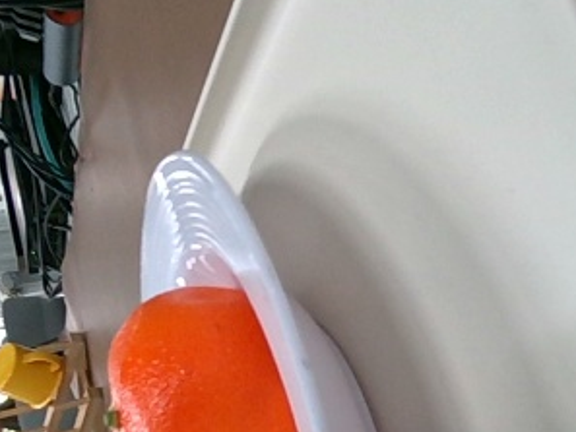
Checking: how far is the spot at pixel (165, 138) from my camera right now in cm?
41.1
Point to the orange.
(202, 405)
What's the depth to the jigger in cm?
not in the image
